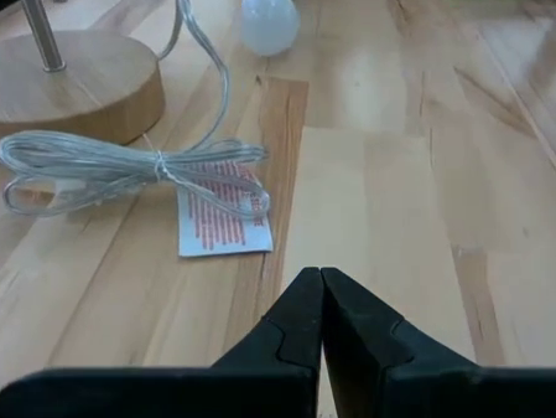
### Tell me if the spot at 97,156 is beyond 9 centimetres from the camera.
Yep.

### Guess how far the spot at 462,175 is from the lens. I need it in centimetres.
Roughly 27.3 centimetres.

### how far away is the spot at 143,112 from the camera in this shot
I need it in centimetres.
Roughly 27.7 centimetres.

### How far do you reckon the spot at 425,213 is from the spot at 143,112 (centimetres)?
Roughly 19.8 centimetres.

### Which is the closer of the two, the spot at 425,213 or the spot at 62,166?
The spot at 62,166.

